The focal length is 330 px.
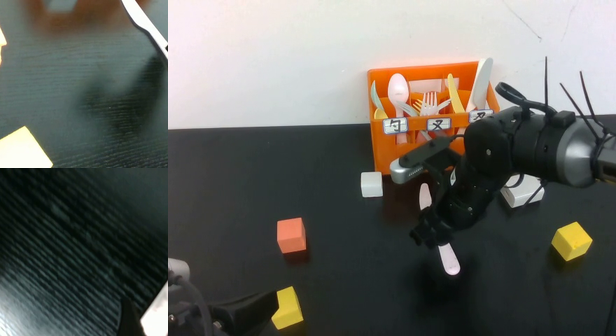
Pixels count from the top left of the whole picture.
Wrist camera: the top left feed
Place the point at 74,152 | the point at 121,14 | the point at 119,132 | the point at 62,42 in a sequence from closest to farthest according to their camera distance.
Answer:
the point at 74,152, the point at 119,132, the point at 62,42, the point at 121,14

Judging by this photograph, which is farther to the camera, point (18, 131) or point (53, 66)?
point (53, 66)

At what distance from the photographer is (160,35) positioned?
433 mm

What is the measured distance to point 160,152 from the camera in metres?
0.33

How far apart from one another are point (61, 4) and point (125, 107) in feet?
0.49

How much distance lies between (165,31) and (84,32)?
0.13 metres

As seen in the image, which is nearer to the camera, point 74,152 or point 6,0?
point 74,152

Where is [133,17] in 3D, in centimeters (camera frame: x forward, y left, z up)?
(43.5, -6.6, 8.8)

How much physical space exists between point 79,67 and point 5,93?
8.9 centimetres

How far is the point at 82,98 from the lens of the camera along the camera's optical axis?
332 millimetres

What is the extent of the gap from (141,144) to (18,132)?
0.14 meters

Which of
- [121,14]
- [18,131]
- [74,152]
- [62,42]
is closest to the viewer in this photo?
[18,131]

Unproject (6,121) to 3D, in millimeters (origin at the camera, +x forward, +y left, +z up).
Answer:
(287, 68, -33)

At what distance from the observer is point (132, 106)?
0.35 metres

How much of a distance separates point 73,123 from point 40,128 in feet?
0.11

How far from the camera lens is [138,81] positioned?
1.226ft

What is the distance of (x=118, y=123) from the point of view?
1.084 ft

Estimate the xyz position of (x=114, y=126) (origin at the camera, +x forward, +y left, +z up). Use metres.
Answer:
(0.326, -0.030, -0.042)

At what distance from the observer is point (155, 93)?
0.37m

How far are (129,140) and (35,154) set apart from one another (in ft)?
0.38

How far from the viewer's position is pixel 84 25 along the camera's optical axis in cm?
39.3

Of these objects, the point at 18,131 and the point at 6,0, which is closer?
the point at 18,131

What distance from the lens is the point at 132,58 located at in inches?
15.44
